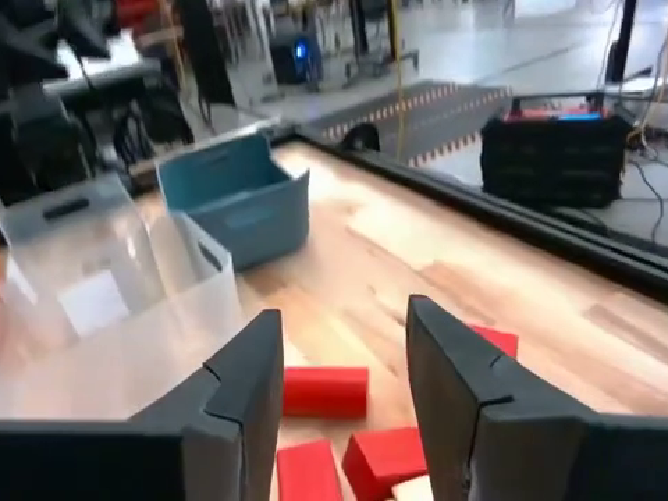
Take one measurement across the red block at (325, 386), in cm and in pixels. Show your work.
Physical size ≈ 3.0 cm
Edge pixels: (325, 368), (325, 418)
Size in pixels = 418 − 368 = 50 px
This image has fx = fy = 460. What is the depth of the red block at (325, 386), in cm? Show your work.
Depth = focal length × physical size / size in pixels = 460 × 3.0 / 50 = 27.6 cm
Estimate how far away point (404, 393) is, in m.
0.28
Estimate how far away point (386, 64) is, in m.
4.77
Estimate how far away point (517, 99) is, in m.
2.10
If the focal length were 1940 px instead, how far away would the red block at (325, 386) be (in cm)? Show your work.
Depth = focal length × physical size / size in pixels = 1940 × 3.0 / 50 = 116.4 cm
